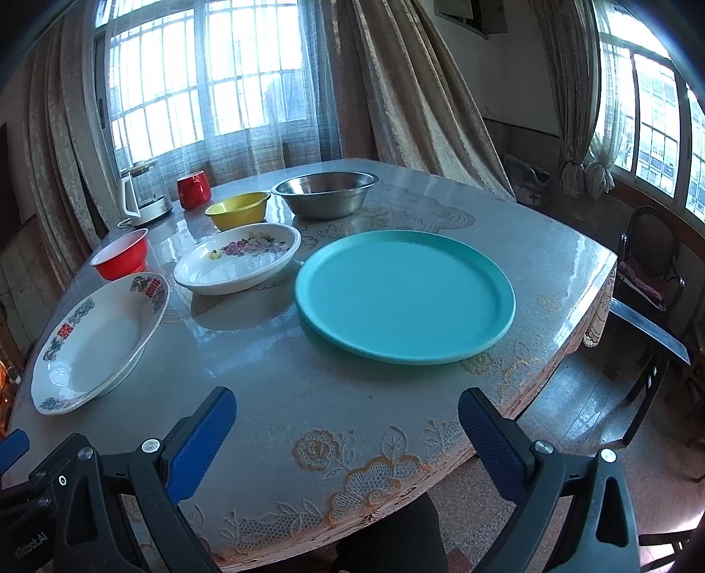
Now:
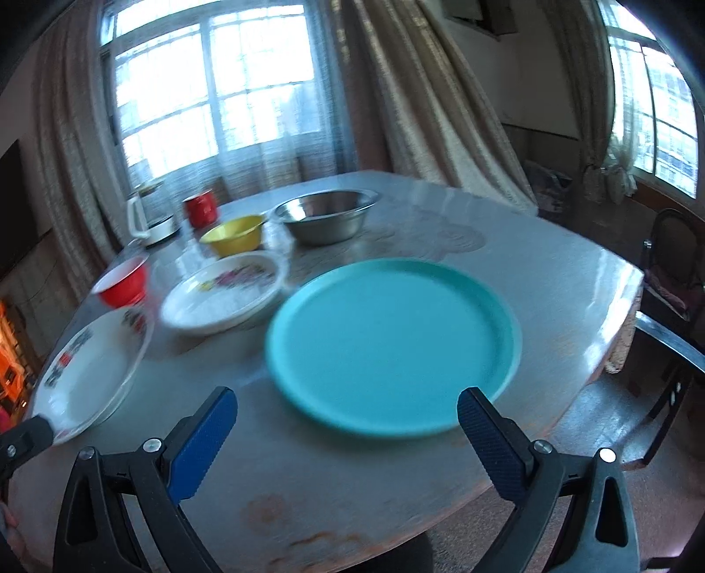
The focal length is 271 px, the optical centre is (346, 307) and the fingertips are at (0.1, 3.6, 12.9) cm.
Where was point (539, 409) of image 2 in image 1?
[537, 348]
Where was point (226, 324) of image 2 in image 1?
[244, 284]
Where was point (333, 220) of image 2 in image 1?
[337, 196]
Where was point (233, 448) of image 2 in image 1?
[265, 397]
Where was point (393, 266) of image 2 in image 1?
[400, 236]
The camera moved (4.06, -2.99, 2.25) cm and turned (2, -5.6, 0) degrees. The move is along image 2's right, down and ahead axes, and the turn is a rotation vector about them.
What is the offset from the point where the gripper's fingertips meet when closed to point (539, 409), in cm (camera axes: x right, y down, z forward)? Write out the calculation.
Match in image 1: (537, 348)
Lens distortion: too large to triangulate
Depth by eye ~ 13.9 cm
Right of the camera ~ 13.0 cm
Down from the camera ~ 6.9 cm
From the fingertips = (right, down, depth) - fingertips = (13.0, 6.9, 13.9) - (0.1, 3.6, 12.9) = (12.9, 3.3, 1.0) cm
Between the fingers? no
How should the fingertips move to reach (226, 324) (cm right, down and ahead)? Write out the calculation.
Match in image 1: (244, 284)
Lens distortion: too large to triangulate
Depth by eye ~ 23.2 cm
Right of the camera ~ -11.1 cm
Down from the camera ~ 1.6 cm
From the fingertips = (right, down, depth) - fingertips = (-11.1, 1.6, 23.2) - (0.1, 3.6, 12.9) = (-11.2, -2.0, 10.3) cm
Between the fingers? no
